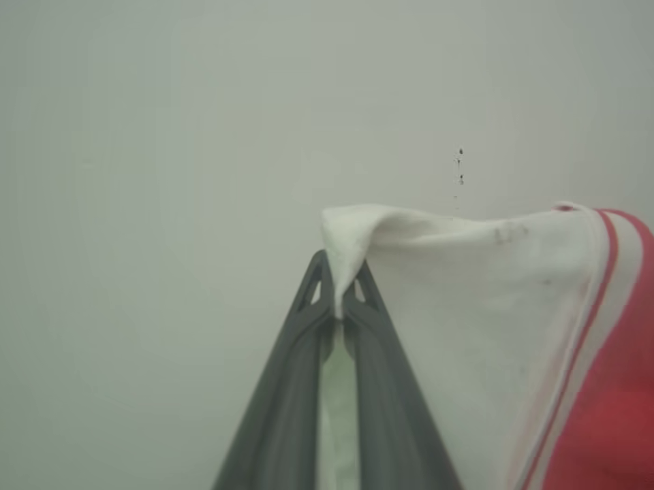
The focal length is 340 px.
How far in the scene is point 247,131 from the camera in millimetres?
417

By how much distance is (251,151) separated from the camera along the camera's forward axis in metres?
0.423

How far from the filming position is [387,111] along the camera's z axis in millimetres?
450

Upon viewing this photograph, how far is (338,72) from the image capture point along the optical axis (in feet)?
1.411

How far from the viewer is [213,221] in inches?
16.91

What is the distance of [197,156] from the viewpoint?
1.353 feet

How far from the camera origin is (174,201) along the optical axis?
41.7 cm
